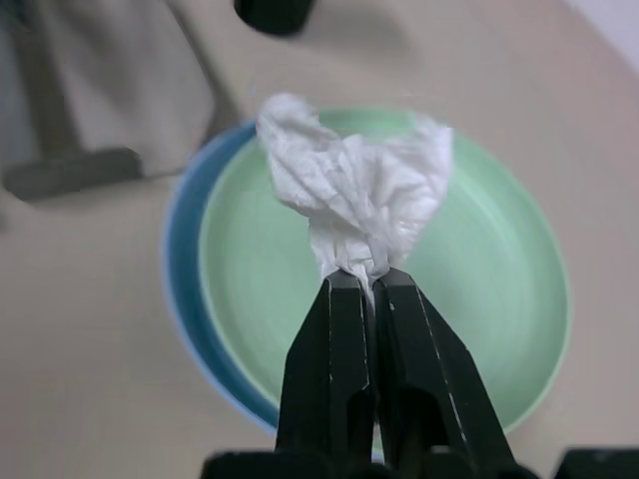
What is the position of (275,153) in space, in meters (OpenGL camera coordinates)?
(-0.010, 0.022, -0.099)

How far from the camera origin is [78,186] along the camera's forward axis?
192 millimetres

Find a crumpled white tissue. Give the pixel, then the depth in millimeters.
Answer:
(354, 195), 93 millimeters

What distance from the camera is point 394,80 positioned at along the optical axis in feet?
1.052

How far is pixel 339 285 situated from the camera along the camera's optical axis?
0.267 feet

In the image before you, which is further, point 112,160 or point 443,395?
point 112,160

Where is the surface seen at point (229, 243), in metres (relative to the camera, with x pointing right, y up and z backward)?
(-0.043, -0.002, -0.200)

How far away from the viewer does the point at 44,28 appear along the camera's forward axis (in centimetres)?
23.0

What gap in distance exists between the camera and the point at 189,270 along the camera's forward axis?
0.591ft

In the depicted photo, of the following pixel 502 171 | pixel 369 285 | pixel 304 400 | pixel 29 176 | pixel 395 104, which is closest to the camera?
pixel 304 400

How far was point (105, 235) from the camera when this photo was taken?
0.191 meters

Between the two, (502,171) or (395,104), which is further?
(395,104)

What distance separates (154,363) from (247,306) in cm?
4.7

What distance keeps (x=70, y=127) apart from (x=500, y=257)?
256mm

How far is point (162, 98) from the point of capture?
23.6 centimetres

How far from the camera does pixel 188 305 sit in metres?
0.173

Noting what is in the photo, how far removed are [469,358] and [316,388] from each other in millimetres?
27

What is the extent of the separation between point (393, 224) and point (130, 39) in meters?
0.233
